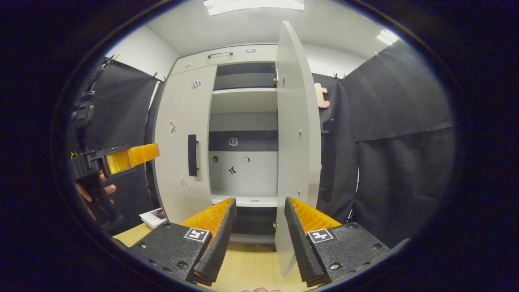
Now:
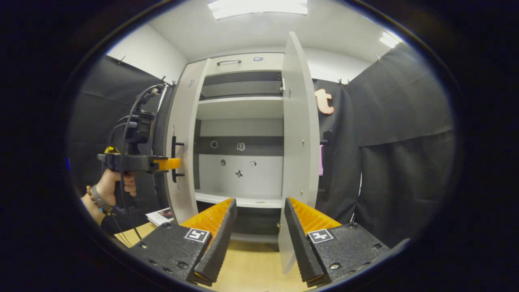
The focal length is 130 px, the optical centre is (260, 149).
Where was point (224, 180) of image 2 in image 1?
[217, 177]
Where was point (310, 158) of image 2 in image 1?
[311, 152]
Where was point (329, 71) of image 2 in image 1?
[325, 65]
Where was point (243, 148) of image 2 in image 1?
[235, 143]
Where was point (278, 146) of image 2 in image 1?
[272, 140]
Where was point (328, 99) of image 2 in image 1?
[324, 93]
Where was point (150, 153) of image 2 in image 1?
hidden
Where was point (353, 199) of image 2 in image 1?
[350, 195]
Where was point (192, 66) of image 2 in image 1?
[182, 61]
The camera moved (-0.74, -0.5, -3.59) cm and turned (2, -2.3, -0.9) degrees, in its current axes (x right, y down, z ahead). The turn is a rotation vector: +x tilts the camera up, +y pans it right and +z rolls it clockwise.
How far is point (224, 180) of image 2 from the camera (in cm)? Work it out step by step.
Match in image 1: (217, 177)
Lens distortion: too large to triangulate
Depth ≈ 77.4 cm
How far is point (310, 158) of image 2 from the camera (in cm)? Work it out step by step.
Match in image 1: (311, 152)
Lens distortion: small
Without the rotation = (311, 152) rotated by (-2, 2.3, 0.9) degrees = (317, 157)
Parallax in x = 317 − 310 = 7 px, too small to triangulate
Depth ≈ 18.2 cm
